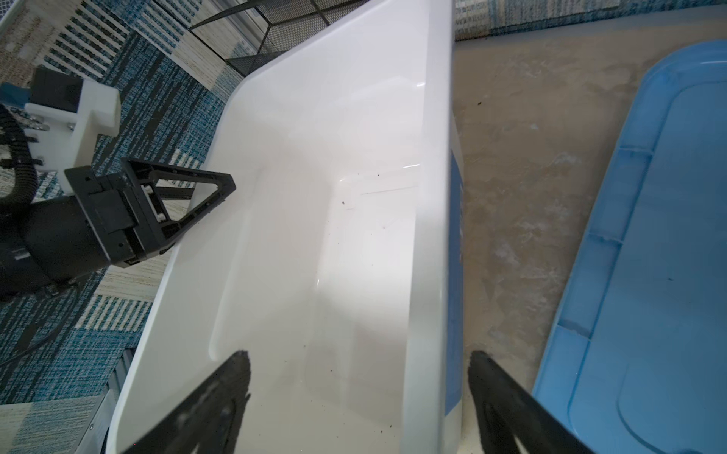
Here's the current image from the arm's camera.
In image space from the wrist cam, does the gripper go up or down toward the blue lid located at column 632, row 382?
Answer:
Down.
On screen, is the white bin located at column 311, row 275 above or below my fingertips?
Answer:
Above.
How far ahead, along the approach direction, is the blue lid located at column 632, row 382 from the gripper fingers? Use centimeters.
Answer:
5 cm.
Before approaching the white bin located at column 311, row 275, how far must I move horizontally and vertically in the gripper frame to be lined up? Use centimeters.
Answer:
6 cm to the left / 12 cm down.
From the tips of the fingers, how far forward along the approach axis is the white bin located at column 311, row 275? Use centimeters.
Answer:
21 cm.
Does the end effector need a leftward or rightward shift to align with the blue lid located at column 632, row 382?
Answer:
Right.
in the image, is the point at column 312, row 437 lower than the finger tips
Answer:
Yes.
